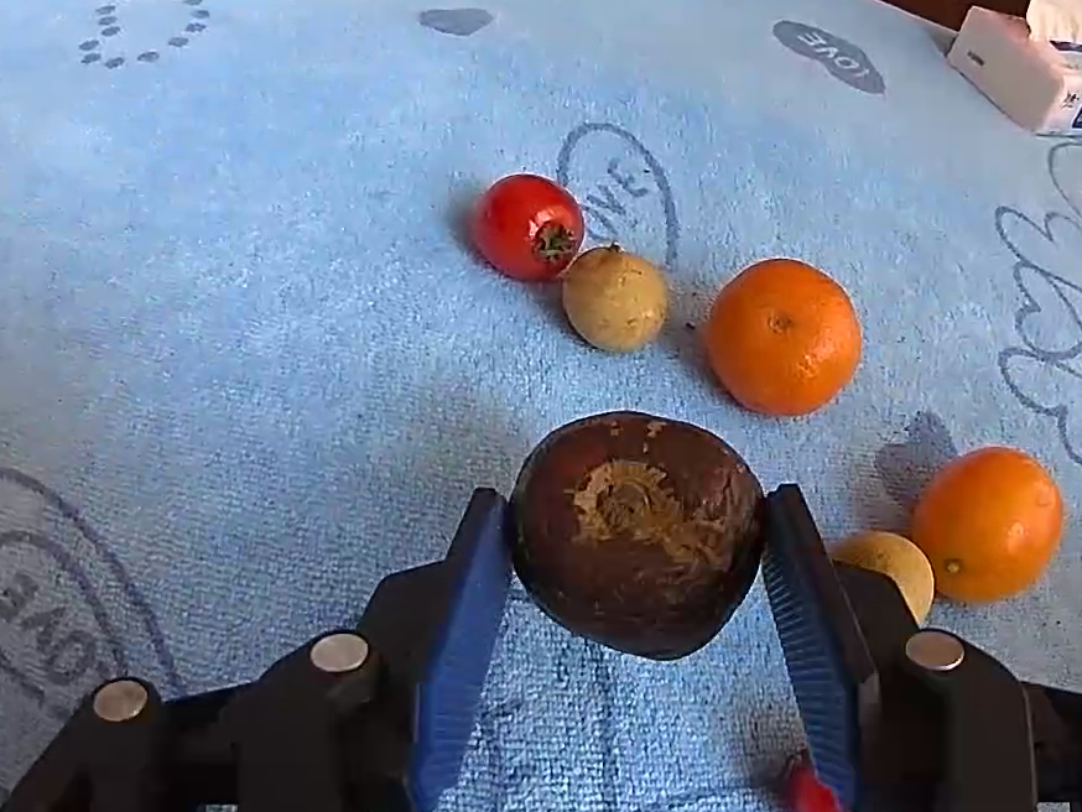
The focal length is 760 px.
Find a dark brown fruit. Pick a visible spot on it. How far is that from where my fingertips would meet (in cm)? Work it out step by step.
Where the fingertips would meet: at (635, 510), depth: about 13.1 cm
Dark brown fruit: at (636, 550), depth: about 10.7 cm
Forward = object depth - fingertip depth = 10.7 - 13.1 = -2.4 cm
Right of the fingertips: about 0.0 cm
Down from the fingertips: about 0.0 cm
Straight-line distance = sqrt(forward^2 + right^2 + down^2) = sqrt((-2.4)^2 + 0.0^2 + 0.0^2) = 2.4 cm
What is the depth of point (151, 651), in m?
0.106
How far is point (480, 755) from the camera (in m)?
0.115
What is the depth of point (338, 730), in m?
0.063
